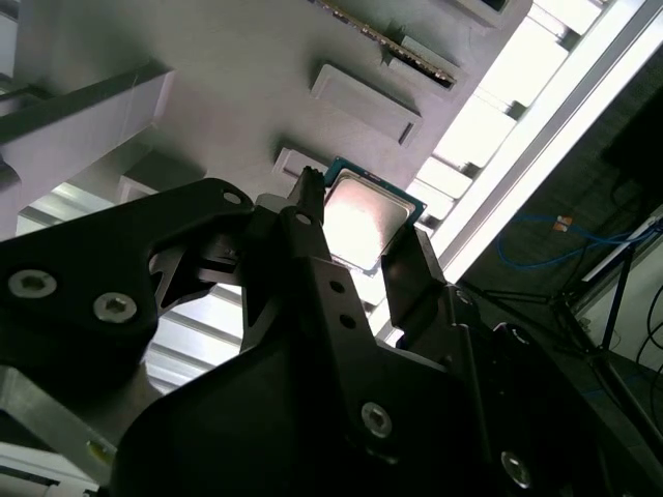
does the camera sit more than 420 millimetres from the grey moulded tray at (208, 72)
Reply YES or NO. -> NO
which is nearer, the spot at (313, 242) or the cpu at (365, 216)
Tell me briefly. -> The spot at (313, 242) sits closer.
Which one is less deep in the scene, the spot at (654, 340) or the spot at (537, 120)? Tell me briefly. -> Should be the spot at (537, 120).
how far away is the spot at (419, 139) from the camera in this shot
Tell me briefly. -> 226 millimetres, roughly.
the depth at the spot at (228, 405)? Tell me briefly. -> Around 64 millimetres.
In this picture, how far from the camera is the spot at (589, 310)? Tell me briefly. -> It's 1179 millimetres away.
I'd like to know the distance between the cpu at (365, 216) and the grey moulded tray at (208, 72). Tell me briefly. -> Around 124 millimetres, point to point.
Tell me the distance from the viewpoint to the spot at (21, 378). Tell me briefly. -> Depth: 62 millimetres.
